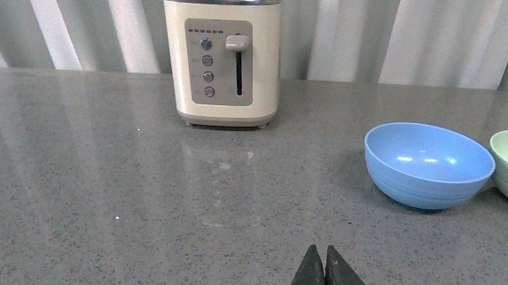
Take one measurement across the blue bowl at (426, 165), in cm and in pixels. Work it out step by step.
Real size ≈ 11.7 cm
Opposite edges: (365, 151), (486, 182)
Size in the image = √((486 − 365)² + (182 − 151)²) = 125 px
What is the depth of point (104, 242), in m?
0.313
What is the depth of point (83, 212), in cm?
34.8
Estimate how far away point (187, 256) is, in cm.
30.4
